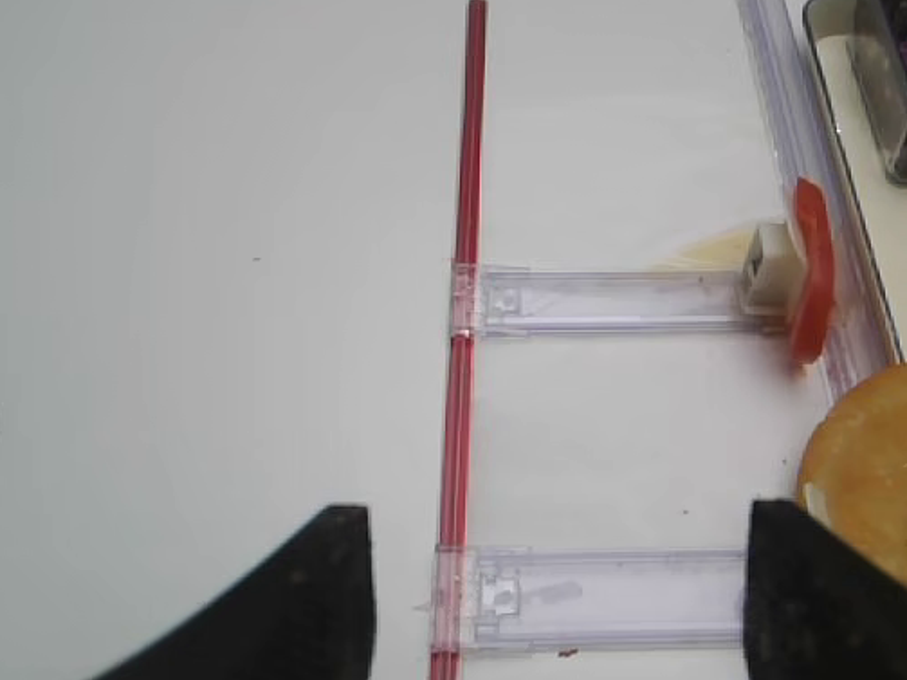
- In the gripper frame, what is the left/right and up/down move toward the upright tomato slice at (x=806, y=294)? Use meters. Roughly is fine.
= 0.10 to the right, then 0.03 down
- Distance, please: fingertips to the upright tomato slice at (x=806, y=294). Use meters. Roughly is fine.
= 0.25
